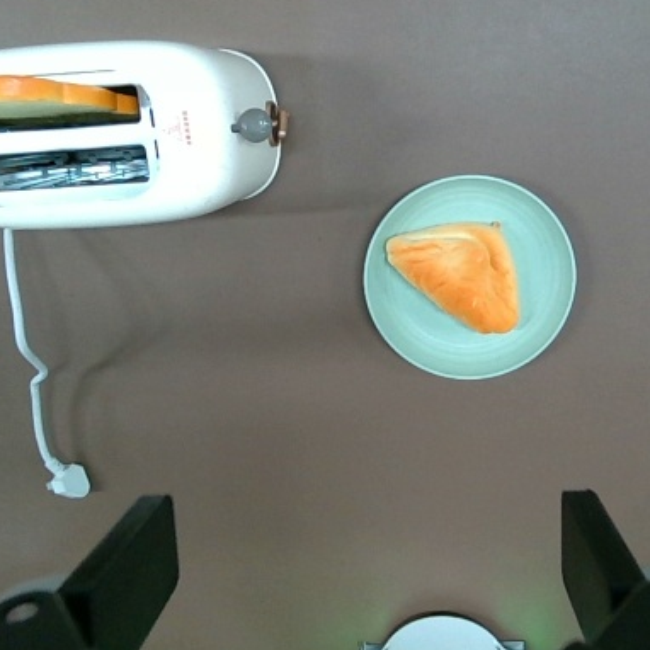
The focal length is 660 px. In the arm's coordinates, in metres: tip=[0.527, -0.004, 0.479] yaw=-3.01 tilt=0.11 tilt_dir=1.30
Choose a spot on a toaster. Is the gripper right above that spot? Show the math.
Toaster: pixel (198, 150)
Where the gripper would land: (428, 202)
Gap right in the image ≈ -0.155 m
Gap up in the image ≈ 0.062 m
Image right, in the arm's axes = (cos(yaw), sin(yaw)) = (cos(-3.01), sin(-3.01)) = (-0.991, -0.131)
Image up, in the arm's axes = (-sin(yaw), cos(yaw)) = (0.131, -0.991)
Move = gap right * image right + gap up * image up = -0.155 * (-0.991, -0.131) + 0.062 * (0.131, -0.991) = (0.162, -0.041) m
New position = tip + move = (0.527, -0.004) + (0.162, -0.041) = (0.689, -0.045) m
Distance to move = sqrt(0.162^2 + (-0.041)^2) = 0.167 m
Lined up (within 0.02 m)? 0.167 >= 0.02, so no
